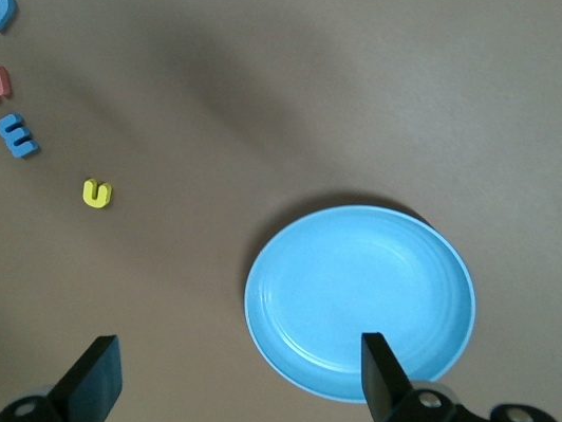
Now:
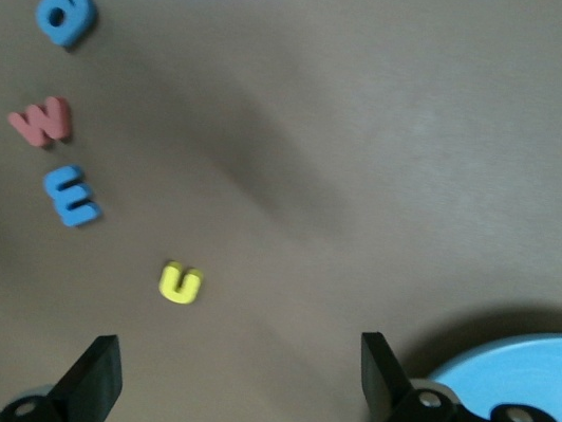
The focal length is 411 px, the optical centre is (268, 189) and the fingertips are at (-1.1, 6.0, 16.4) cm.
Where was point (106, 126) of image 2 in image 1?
[33, 84]
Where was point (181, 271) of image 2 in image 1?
[96, 185]
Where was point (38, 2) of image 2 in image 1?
out of view
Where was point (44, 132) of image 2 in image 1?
out of view
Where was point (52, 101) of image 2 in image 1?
out of view
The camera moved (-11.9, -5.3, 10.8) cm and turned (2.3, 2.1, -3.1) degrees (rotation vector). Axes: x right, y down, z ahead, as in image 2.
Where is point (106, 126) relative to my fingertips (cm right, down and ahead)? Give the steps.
Same point in image 1: (33, 84)
Lens distortion: small
Without the rotation = (33, 84) rotated by (-2.3, -2.1, 3.1) degrees = (21, 86)
Shift in x = 21 - 106 = -85 px
Pixels from centre = 21 - 268 = -247 px
Depth = (focal length · move right - pixels from centre · move ahead) / shift = (411 · (-11.9) - (-247) · 10.8) / (-85) = (-4890.9 - (-2667.6)) / (-85) = -2223.3 / (-85) = 26.2 cm
Right of the camera ≈ -10.4 cm
Down from the camera ≈ -4.1 cm
Offset = (right, down, depth) - fingertips = (-10.4, -4.1, 26.2) - (-1.1, 6.0, 16.4) = (-9.3, -10.1, 9.8) cm
Between the fingers? no
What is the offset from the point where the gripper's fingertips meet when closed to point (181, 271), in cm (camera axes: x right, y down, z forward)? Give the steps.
Same point in image 1: (96, 185)
Lens distortion: small
Without the rotation = (96, 185) rotated by (-2.3, -2.1, 3.1) degrees = (78, 192)
Shift in x = 78 - 181 = -103 px
Pixels from centre = 78 - 268 = -190 px
Depth = (focal length · move right - pixels from centre · move ahead) / shift = (411 · (-11.9) - (-190) · 10.8) / (-103) = (-4890.9 - (-2052)) / (-103) = -2838.9 / (-103) = 27.6 cm
Right of the camera = (x - centre x) · depth / focal length = (181 - 268) · 27.6 / 411 = -5.8 cm
Down from the camera = (y - centre y) · depth / focal length = (271 - 189) · 27.6 / 411 = 5.5 cm
Offset = (right, down, depth) - fingertips = (-5.8, 5.5, 27.6) - (-1.1, 6.0, 16.4) = (-4.7, -0.5, 11.2) cm
Between the fingers? no
